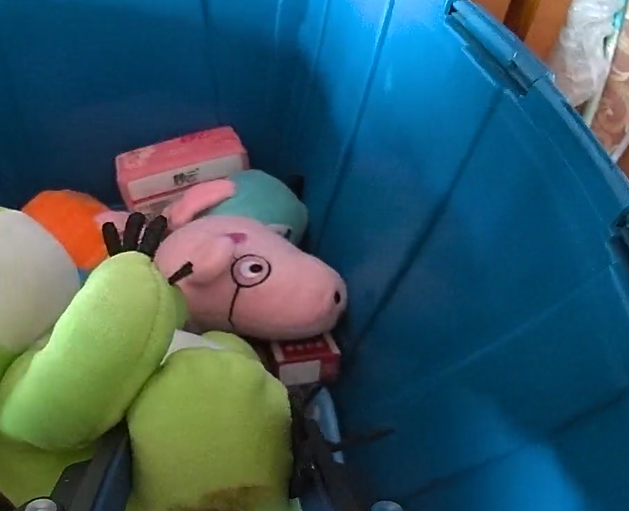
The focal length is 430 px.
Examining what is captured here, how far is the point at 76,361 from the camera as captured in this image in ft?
0.27

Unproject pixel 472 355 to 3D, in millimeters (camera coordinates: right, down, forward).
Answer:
(63, 36, 155)

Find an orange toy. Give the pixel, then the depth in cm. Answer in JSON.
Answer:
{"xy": [66, 215], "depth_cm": 30.6}

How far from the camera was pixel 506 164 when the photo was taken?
0.14 metres

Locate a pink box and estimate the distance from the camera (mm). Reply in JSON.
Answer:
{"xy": [180, 165], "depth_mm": 345}

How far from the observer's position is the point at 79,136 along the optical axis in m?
0.34

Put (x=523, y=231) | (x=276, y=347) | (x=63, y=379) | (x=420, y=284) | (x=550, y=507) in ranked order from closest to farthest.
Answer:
(x=63, y=379) < (x=550, y=507) < (x=523, y=231) < (x=420, y=284) < (x=276, y=347)

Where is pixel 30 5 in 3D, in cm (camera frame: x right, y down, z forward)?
(-20.1, -21.0, 23.6)

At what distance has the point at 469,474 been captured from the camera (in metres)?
0.14

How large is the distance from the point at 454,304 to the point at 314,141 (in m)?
0.20

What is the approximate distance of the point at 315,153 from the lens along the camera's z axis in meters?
0.33

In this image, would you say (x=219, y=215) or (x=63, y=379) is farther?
(x=219, y=215)

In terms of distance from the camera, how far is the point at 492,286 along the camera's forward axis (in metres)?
0.15

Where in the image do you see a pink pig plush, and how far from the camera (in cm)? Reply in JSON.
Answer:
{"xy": [256, 281], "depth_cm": 24.6}

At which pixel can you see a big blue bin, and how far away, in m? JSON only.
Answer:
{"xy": [461, 191], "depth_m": 0.164}

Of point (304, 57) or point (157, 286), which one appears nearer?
point (157, 286)

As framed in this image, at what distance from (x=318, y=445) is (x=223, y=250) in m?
0.17

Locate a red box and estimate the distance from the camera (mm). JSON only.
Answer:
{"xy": [304, 357], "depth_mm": 261}

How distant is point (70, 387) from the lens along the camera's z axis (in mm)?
82

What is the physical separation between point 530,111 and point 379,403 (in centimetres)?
16.9

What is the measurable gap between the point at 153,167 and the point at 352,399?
24.8cm

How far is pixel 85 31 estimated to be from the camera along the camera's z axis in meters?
0.27
